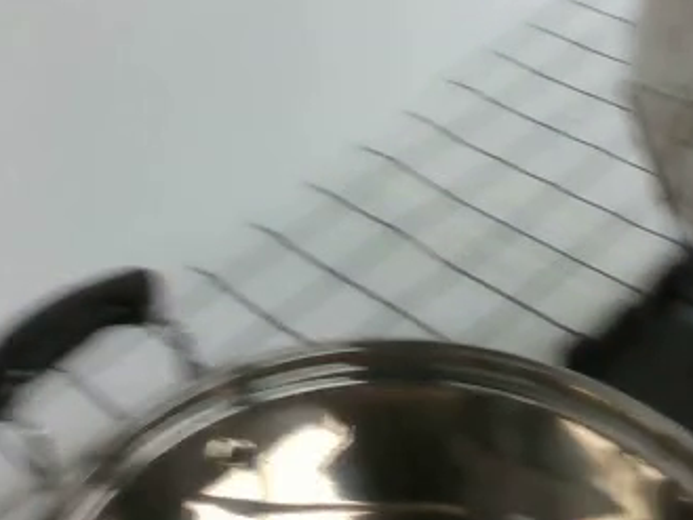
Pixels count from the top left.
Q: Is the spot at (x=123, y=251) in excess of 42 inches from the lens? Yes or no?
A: No.
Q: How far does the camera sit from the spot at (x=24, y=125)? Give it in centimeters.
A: 56.9 centimeters.
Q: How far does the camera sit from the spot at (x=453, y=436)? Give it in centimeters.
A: 45.0 centimeters.
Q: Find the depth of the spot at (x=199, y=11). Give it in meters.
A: 0.616 meters.
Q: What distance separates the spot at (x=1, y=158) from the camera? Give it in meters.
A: 0.568 meters.
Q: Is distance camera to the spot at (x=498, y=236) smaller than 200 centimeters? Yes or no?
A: Yes.
